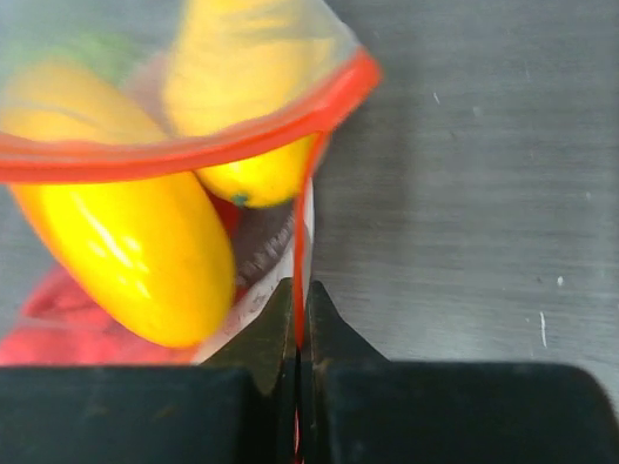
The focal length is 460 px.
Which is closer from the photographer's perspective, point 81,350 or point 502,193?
point 502,193

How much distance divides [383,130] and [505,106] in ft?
0.199

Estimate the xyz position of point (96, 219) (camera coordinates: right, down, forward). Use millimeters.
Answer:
(-74, -4, 159)

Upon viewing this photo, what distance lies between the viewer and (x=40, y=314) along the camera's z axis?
0.935 ft

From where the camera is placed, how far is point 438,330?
0.790ft

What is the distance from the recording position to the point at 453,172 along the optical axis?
0.234 m

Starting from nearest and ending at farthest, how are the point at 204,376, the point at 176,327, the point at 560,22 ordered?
the point at 204,376 < the point at 176,327 < the point at 560,22

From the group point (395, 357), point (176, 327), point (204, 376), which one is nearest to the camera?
point (204, 376)

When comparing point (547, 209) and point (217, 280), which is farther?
point (547, 209)

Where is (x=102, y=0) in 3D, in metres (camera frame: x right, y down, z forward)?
(-0.131, -0.146, 0.289)

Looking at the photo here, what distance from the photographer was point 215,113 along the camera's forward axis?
0.187m

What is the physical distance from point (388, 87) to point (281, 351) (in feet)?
0.626

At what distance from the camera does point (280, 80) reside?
0.635ft

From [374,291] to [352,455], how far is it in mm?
225

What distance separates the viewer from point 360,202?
0.253m

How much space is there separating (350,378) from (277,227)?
0.635ft

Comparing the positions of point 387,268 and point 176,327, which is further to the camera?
point 387,268

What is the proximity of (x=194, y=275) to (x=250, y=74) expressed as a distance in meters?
0.088

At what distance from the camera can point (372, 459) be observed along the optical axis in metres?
0.031

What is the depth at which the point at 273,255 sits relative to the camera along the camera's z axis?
0.223 meters

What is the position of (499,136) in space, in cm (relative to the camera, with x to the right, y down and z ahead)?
(9.3, -4.6, 22.4)

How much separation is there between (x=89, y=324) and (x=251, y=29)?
0.599 feet

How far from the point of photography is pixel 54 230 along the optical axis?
0.166 metres
